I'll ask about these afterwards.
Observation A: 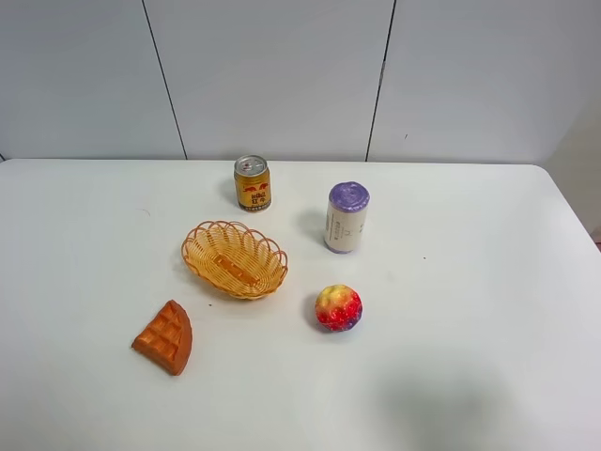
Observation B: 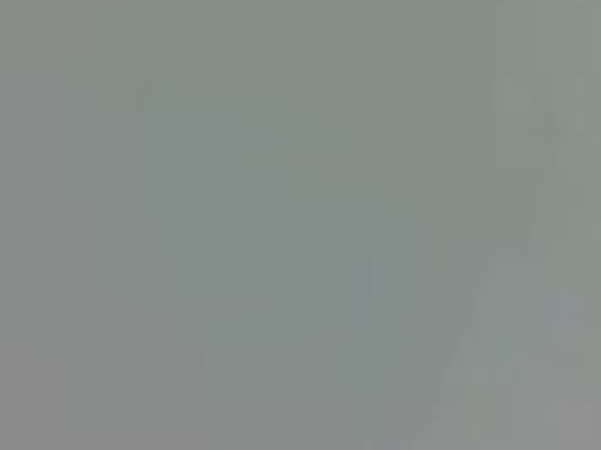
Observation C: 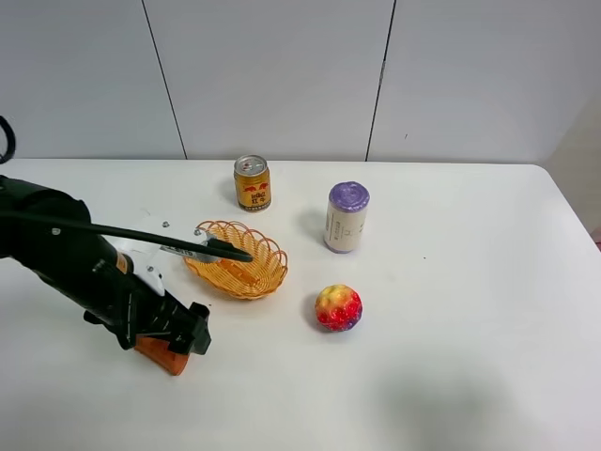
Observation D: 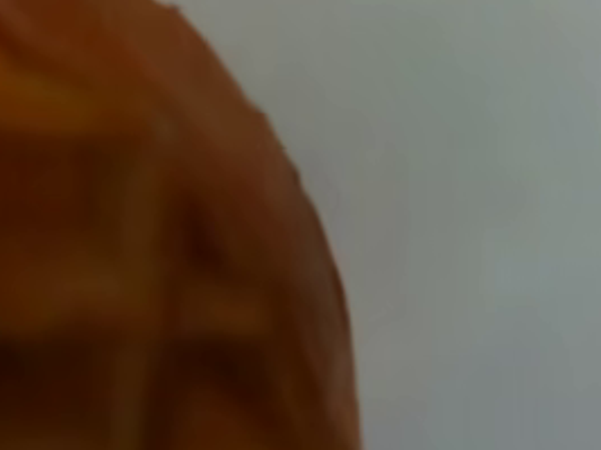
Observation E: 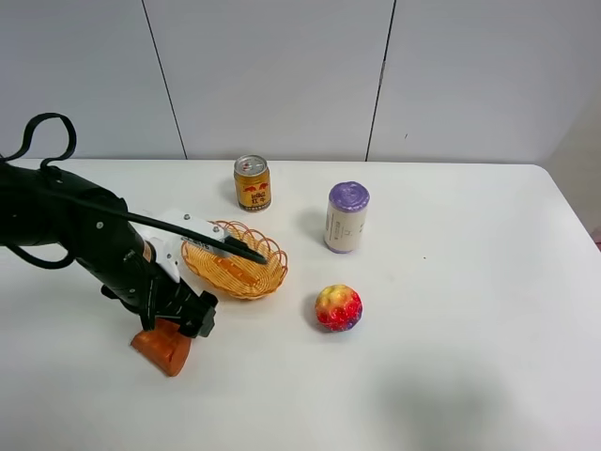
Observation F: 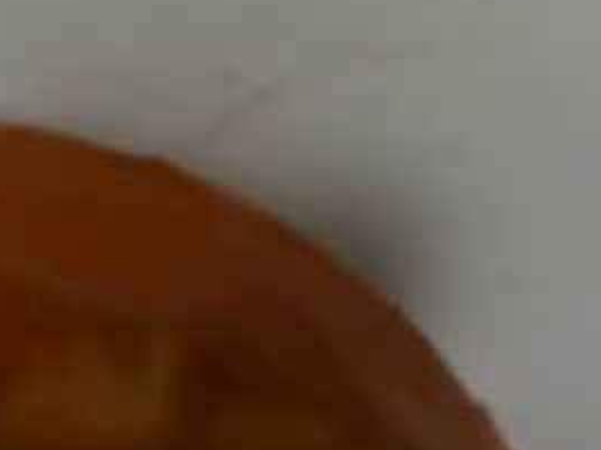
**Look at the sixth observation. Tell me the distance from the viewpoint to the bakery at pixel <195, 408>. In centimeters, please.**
Approximately 14.3 centimeters

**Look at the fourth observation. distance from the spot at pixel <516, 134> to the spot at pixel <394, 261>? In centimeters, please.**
Approximately 2.2 centimeters

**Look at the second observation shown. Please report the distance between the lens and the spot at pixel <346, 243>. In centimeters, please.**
Approximately 44.8 centimeters

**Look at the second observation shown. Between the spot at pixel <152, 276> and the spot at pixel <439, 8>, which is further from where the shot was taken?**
The spot at pixel <439, 8>

